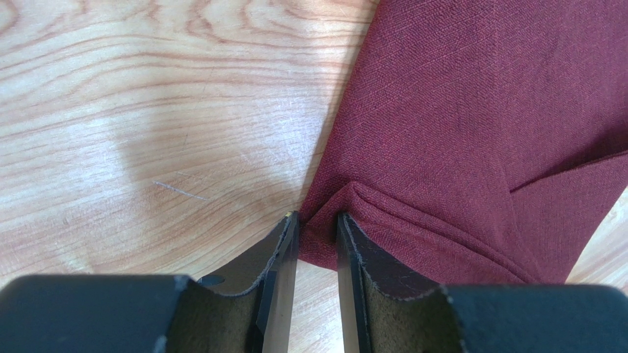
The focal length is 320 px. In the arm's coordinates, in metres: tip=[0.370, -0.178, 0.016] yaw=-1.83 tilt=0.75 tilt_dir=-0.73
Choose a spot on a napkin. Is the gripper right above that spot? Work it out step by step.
Napkin: pixel (472, 125)
Where the gripper would land: (313, 217)
Offset right in the picture ≈ 0.097 m
Offset up in the picture ≈ 0.043 m
Picture right, in the arm's axes = (cos(yaw), sin(yaw)) = (cos(-1.83), sin(-1.83)) = (-0.256, -0.967)
Picture up, in the arm's axes = (-sin(yaw), cos(yaw)) = (0.967, -0.256)
Move = offset right * picture right + offset up * picture up = 0.097 * (-0.256, -0.967) + 0.043 * (0.967, -0.256) = (0.017, -0.105) m
New position = tip + move = (0.370, -0.178) + (0.017, -0.105) = (0.387, -0.283) m
Distance to move = sqrt(0.017^2 + (-0.105)^2) = 0.106 m
Lined up (within 0.02 m)? 0.106 >= 0.02, so no
